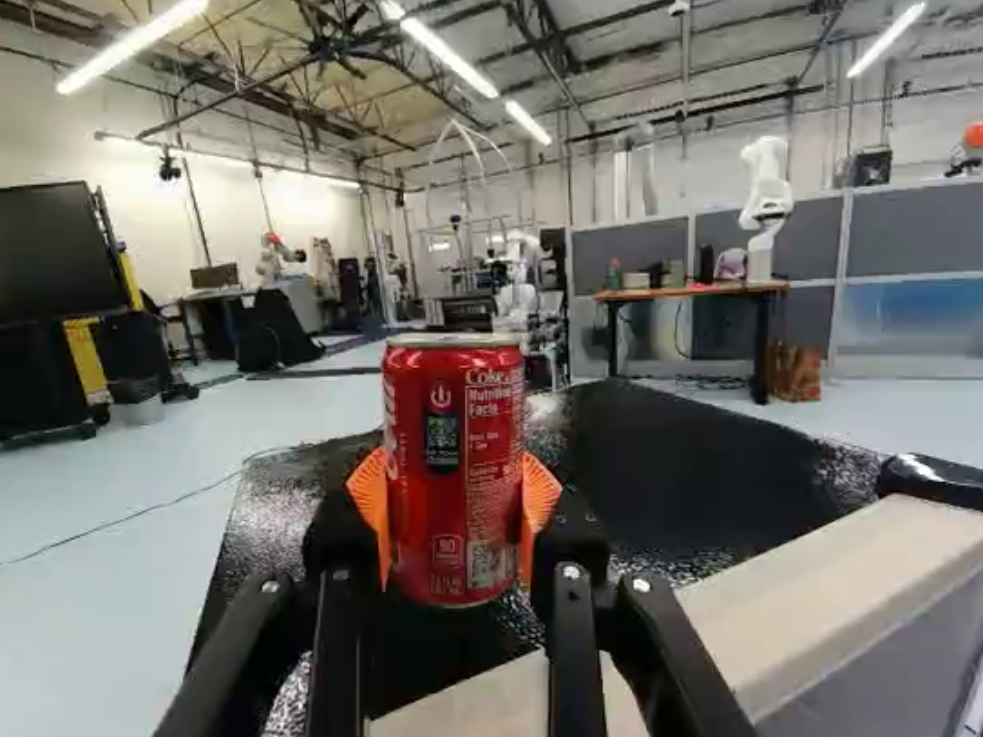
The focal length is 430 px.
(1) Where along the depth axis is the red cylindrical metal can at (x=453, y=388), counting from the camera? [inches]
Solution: ~6.2 in
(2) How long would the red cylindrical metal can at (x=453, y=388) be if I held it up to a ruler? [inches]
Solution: ~4.2 in
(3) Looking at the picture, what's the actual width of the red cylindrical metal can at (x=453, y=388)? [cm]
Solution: ~5.3 cm
